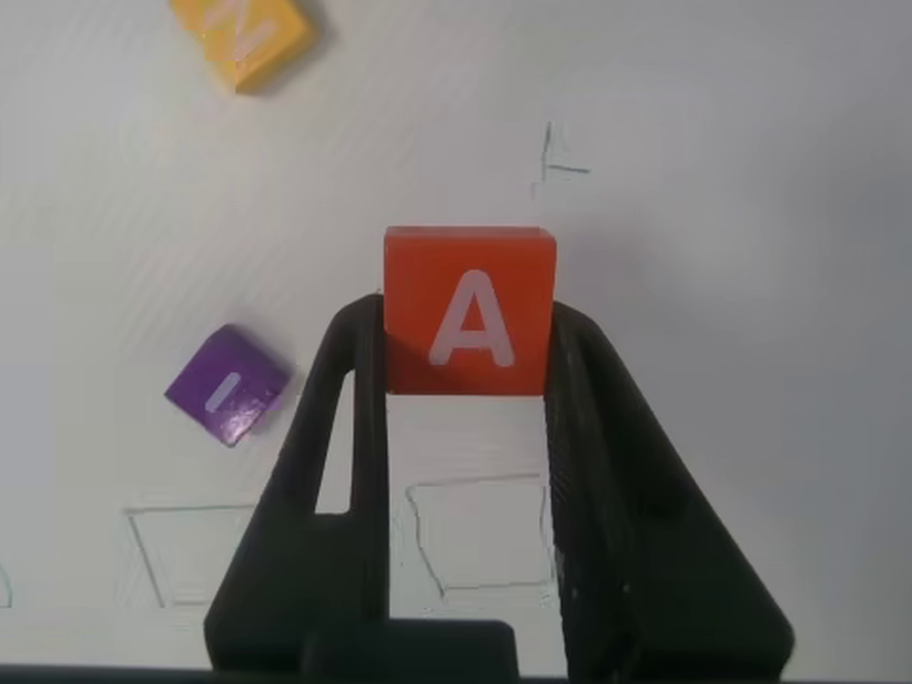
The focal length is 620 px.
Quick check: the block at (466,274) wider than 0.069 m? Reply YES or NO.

NO

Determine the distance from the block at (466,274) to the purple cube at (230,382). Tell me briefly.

Roughly 0.118 m.

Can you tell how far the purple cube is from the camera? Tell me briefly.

Looks like 0.204 m.

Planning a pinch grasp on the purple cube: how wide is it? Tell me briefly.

Something like 0.028 m.

